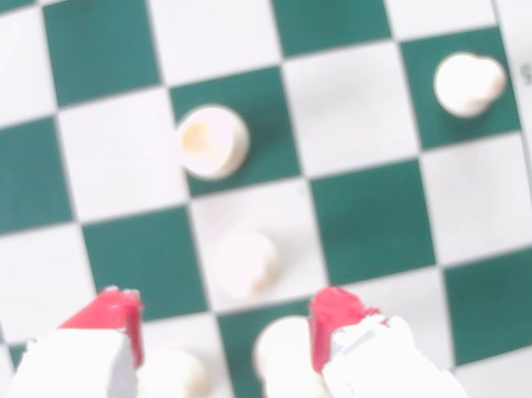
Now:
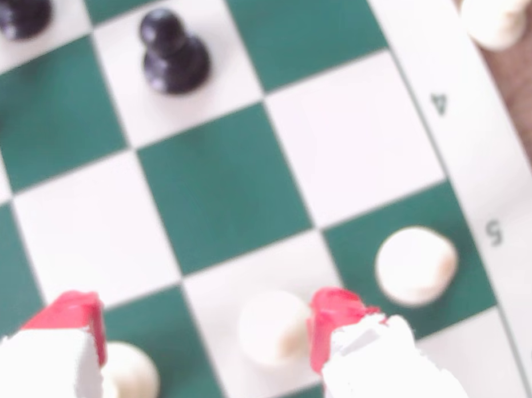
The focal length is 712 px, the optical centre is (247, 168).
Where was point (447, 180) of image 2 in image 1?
[497, 25]
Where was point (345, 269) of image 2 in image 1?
[412, 75]
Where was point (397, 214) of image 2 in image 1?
[456, 41]
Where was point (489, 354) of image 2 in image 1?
[509, 168]
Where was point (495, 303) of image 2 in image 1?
[519, 128]
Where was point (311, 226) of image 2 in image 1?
[391, 36]
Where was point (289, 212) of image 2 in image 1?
[375, 22]
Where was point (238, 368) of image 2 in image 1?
[317, 140]
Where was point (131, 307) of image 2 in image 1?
[237, 78]
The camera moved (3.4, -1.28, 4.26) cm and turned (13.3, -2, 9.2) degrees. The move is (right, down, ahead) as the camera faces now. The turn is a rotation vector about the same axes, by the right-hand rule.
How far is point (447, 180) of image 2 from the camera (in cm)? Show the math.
In image 1: (497, 25)
Lens distortion: too large to triangulate
Depth by eye: about 17.5 cm
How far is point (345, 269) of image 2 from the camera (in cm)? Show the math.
In image 1: (412, 75)
Lens distortion: too large to triangulate
Depth by eye: about 17.4 cm
